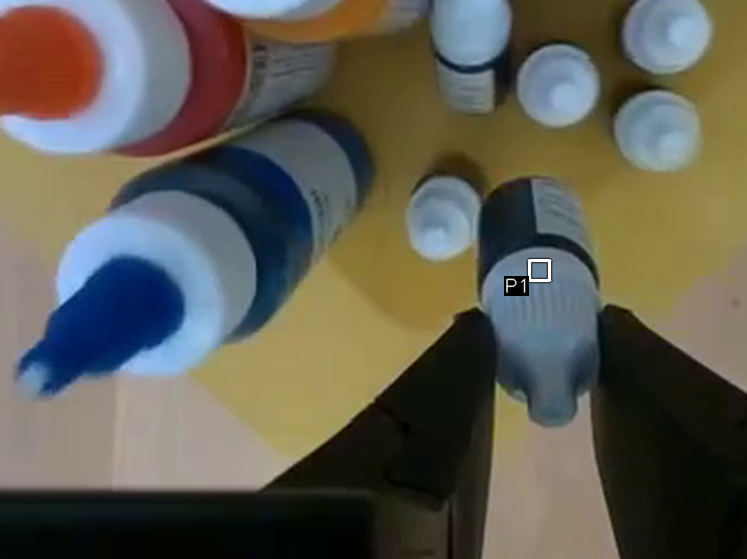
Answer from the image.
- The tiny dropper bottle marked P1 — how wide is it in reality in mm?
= 16
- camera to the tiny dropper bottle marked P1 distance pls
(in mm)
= 99
